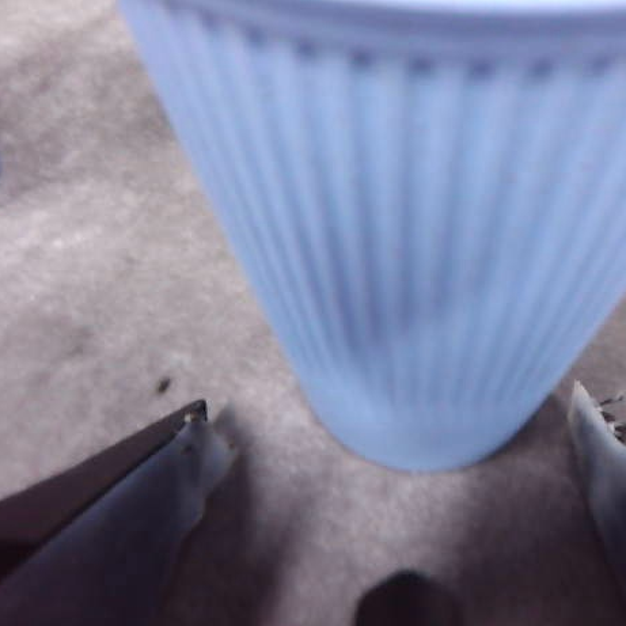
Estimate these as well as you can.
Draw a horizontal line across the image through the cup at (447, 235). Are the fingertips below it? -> Yes.
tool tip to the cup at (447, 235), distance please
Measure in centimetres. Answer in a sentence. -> The cup at (447, 235) lies roughly 8.3 cm from the fingertips.
